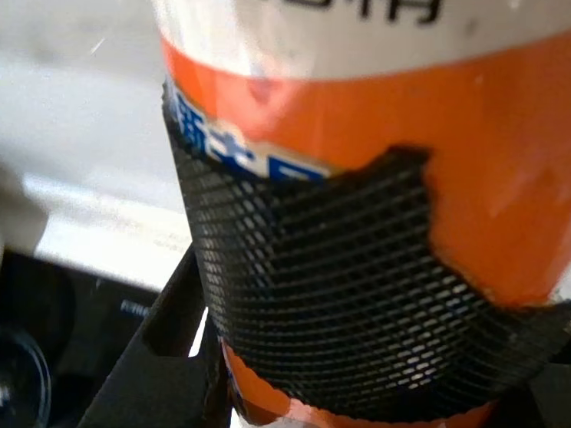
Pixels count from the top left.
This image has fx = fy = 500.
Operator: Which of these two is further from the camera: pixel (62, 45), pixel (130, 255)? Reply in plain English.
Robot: My answer is pixel (130, 255).
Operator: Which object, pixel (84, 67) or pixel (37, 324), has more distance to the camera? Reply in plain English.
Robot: Pixel (37, 324) is more distant.
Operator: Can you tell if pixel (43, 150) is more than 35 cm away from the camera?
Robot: Yes.
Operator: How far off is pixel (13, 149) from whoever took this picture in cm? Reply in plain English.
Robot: 51.5 cm, roughly.
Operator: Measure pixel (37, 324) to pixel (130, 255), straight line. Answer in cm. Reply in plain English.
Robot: Somewhere around 11.4 cm.
